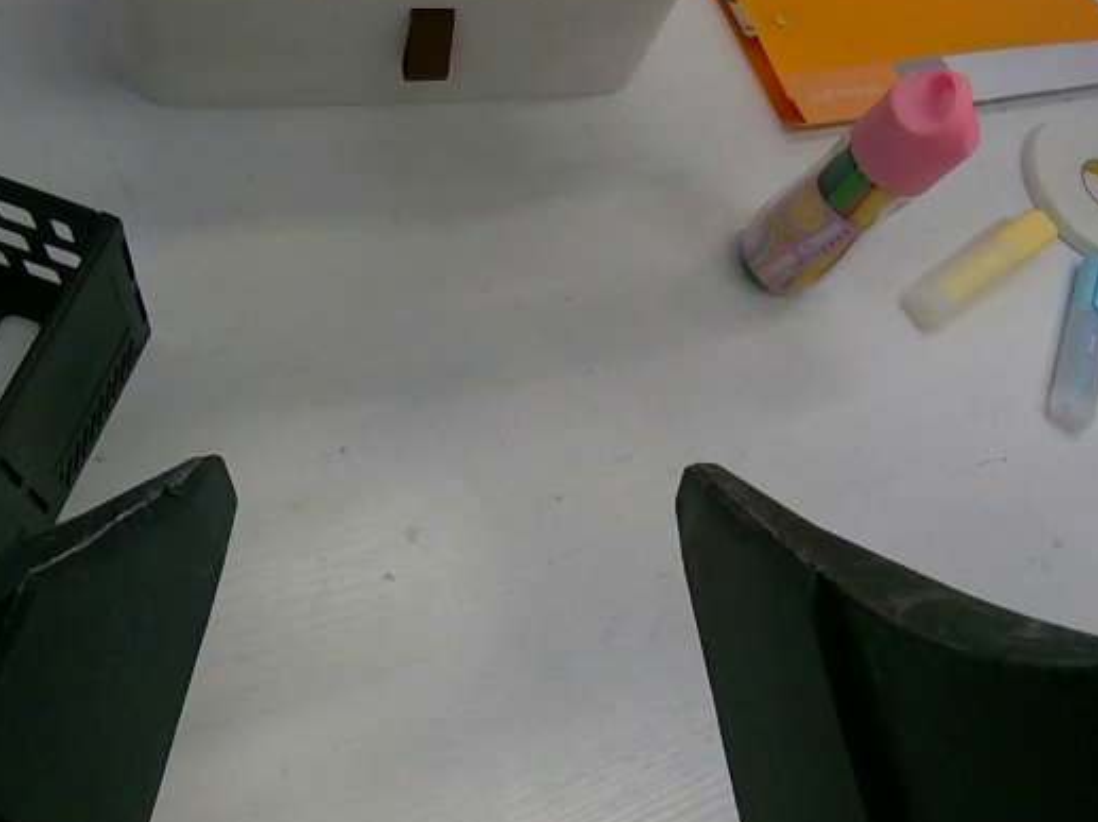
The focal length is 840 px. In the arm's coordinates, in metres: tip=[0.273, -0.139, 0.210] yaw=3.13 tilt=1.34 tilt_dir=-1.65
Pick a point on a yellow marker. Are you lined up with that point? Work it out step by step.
Yellow marker: at (944, 294)
Spot straight below the gripper: (337, 640)
Offset right in the image ~ 0.311 m
Offset up in the image ~ 0.192 m
Image right, in the arm's axes = (cos(yaw), sin(yaw)) = (cos(3.13), sin(3.13)) = (-1.000, 0.012)
Image up, in the arm's axes = (-sin(yaw), cos(yaw)) = (-0.012, -1.000)
Move = offset right * image right + offset up * image up = 0.311 * (-1.000, 0.012) + 0.192 * (-0.012, -1.000) = (-0.313, -0.188) m
New position = tip + move = (0.273, -0.139) + (-0.313, -0.188) = (-0.040, -0.327) m
Distance to move = sqrt((-0.313)**2 + (-0.188)**2) = 0.365 m
Lined up (within 0.02 m)? 0.365 >= 0.02, so no
